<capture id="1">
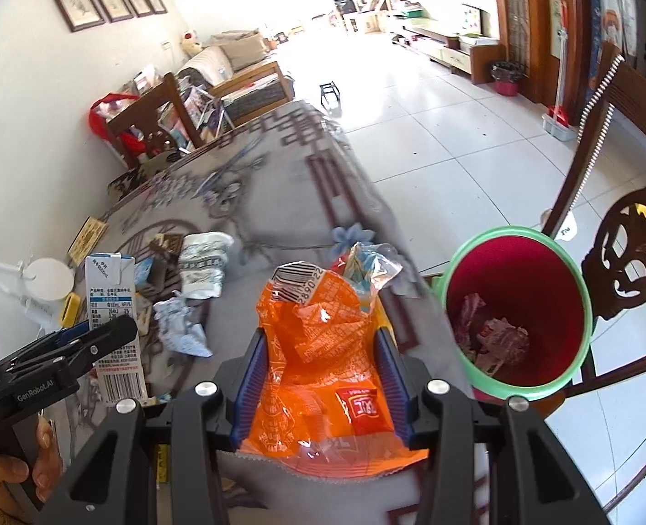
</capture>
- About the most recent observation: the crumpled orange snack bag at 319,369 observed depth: 0.112 metres
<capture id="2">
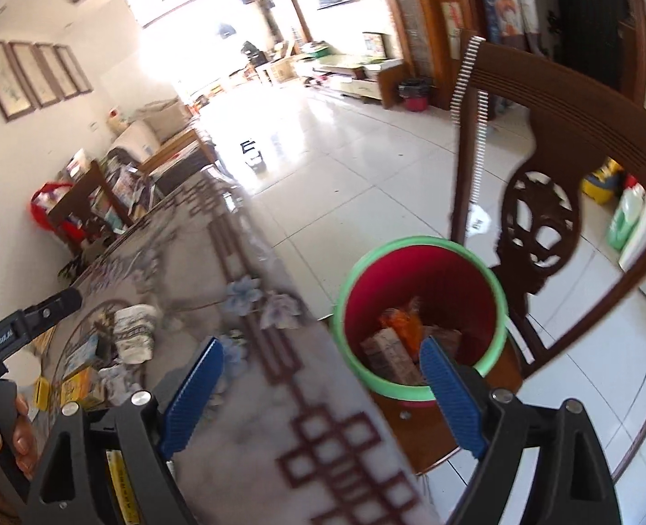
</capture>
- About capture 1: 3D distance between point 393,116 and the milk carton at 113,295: 2.030 metres
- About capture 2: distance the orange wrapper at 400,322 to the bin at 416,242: 0.141 metres
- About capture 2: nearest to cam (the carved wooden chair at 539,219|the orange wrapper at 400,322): The carved wooden chair
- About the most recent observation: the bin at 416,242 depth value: 0.419 metres
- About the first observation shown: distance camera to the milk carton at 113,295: 0.148 metres
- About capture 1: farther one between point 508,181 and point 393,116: Point 393,116
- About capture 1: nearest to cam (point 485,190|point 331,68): Point 485,190
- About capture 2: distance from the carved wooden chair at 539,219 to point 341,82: 2.828 metres
